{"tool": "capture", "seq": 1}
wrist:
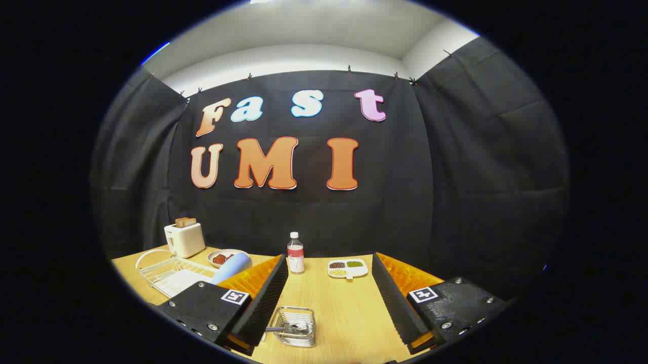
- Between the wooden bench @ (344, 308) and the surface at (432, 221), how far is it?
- Roughly 76.5 cm.
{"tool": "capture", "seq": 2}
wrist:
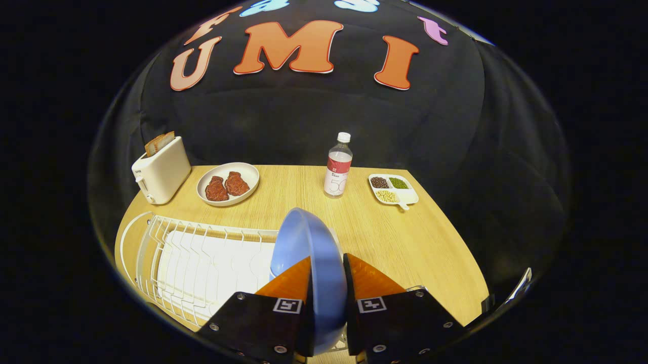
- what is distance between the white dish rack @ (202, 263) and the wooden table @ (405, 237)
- Somewhere around 46.3 cm.
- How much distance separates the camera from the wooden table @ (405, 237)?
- 36.3 cm, roughly.
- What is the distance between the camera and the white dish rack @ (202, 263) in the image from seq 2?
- The white dish rack @ (202, 263) in the image from seq 2 sits about 22.5 cm away.
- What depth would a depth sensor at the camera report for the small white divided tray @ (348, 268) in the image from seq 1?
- That's 55.6 cm.
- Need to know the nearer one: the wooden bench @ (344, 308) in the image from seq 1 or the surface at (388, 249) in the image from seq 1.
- The wooden bench @ (344, 308) in the image from seq 1 is closer.
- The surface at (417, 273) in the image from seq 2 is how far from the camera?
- Around 27.9 cm.
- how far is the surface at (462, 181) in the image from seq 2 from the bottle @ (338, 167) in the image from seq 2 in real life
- It comes to 78.8 cm.
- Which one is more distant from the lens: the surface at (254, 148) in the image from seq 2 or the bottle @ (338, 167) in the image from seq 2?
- the surface at (254, 148) in the image from seq 2
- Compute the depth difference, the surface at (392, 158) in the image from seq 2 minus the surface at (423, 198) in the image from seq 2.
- Depth difference is 18.7 cm.
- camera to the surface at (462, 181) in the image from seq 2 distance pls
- Its depth is about 70.5 cm.
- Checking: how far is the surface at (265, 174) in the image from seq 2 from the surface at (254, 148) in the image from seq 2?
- They're about 15.2 cm apart.
